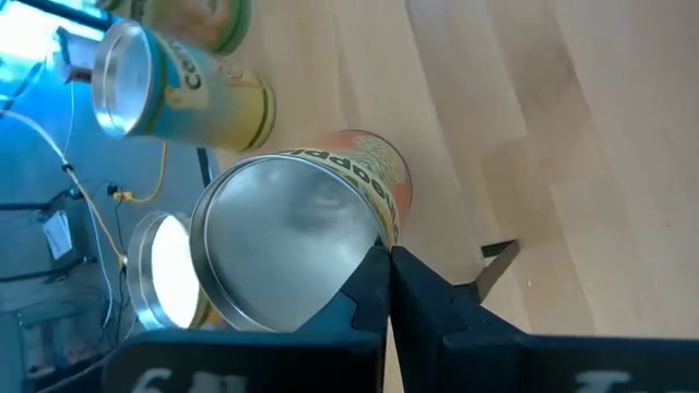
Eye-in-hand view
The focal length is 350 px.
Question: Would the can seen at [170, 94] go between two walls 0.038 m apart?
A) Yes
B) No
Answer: B

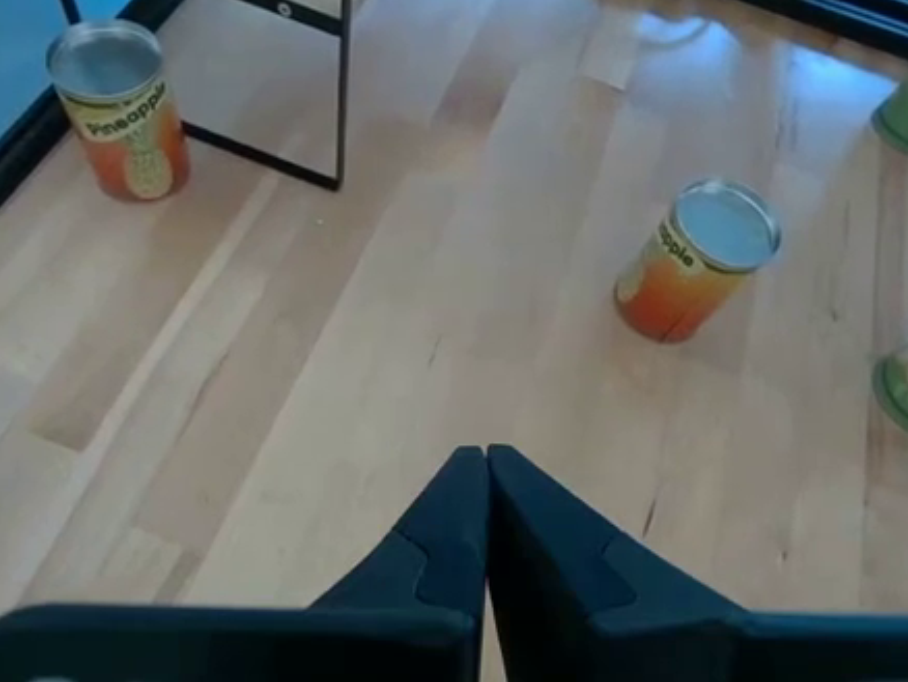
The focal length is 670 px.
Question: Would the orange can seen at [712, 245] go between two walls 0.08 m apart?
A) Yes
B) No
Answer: A

